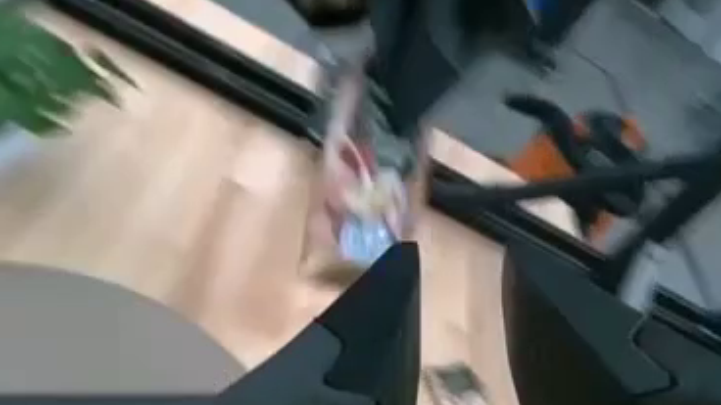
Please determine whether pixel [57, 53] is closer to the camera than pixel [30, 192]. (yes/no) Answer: yes
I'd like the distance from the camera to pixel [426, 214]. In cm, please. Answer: 74
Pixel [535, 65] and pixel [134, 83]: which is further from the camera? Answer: pixel [535, 65]
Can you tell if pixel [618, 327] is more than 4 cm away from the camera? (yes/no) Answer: yes
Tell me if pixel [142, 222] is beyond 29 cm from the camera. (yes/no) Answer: yes
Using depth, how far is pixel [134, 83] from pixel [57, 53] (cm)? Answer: 22
